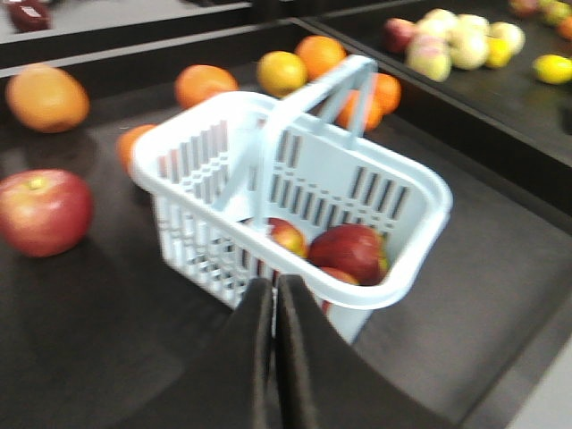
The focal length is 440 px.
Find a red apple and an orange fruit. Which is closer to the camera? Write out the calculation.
Red apple: at (46, 205), depth ~ 42.9 cm
Orange fruit: at (46, 98), depth ~ 59.6 cm
Depths: 42.9 < 59.6
Closer to the camera: red apple
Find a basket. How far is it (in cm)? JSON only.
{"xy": [282, 178], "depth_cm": 52.0}
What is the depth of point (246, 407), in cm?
6.1
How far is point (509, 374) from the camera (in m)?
0.431
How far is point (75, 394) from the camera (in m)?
0.375
